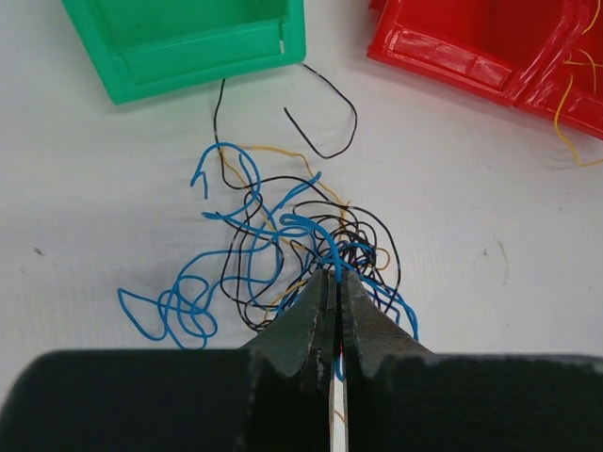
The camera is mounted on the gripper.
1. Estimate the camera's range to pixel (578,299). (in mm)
321 mm.
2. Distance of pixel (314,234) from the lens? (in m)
0.284 m.
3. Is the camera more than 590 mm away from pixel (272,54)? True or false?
False.
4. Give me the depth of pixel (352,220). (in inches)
11.5 in.
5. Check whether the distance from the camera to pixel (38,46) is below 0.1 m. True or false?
False.
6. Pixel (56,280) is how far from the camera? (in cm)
25.6 cm.
